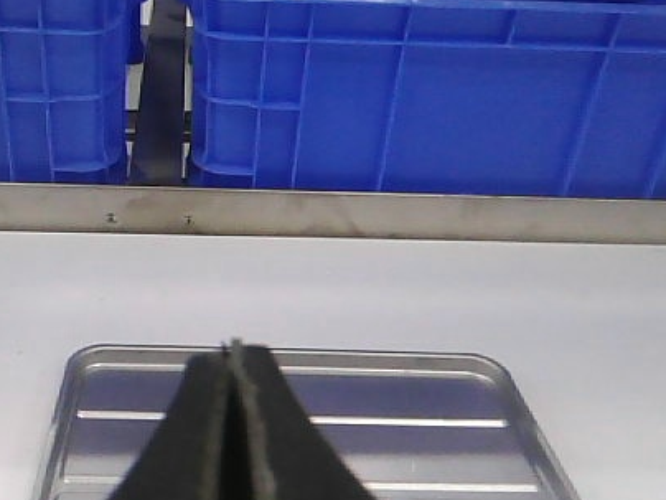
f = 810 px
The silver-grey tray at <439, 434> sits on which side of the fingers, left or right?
From what I can see, right.
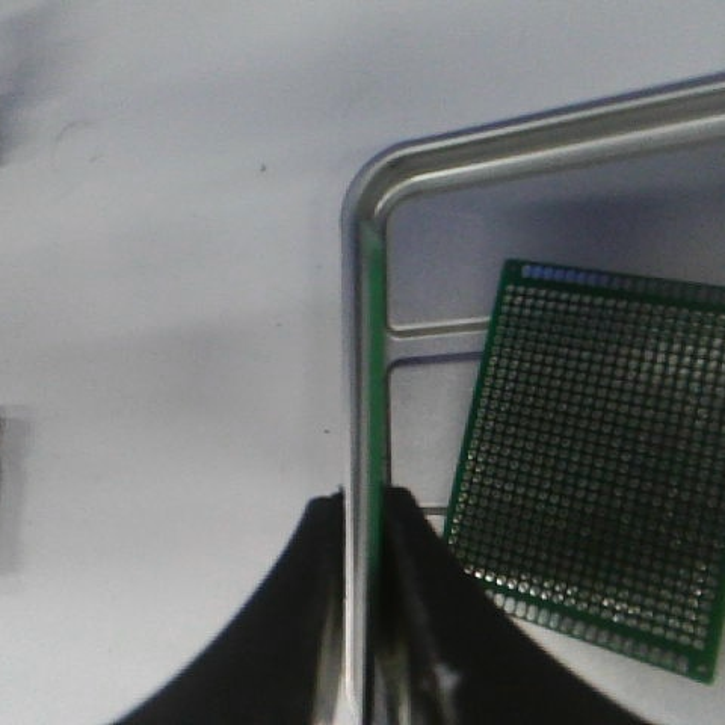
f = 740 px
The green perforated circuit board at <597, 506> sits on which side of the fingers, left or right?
From what I can see, right.
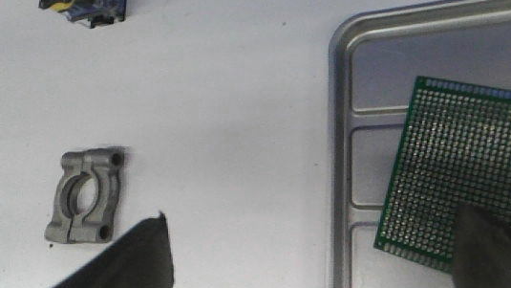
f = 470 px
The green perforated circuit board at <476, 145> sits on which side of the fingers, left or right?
From what I can see, right.
